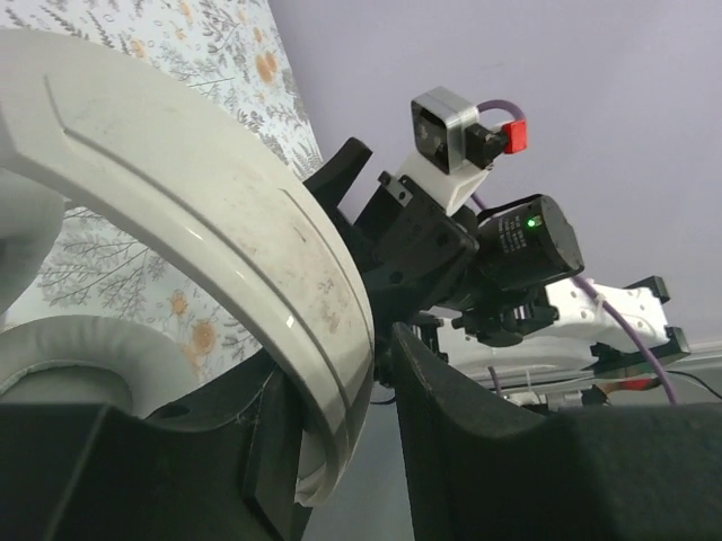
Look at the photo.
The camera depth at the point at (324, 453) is 0.12 m.
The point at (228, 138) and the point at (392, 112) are 0.69 m apart.
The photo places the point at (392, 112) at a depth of 0.74 m.
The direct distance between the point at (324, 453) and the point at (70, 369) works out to 0.16 m.
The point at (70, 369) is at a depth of 0.21 m.
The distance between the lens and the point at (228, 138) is 0.10 m.
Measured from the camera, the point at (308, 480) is 0.13 m away.
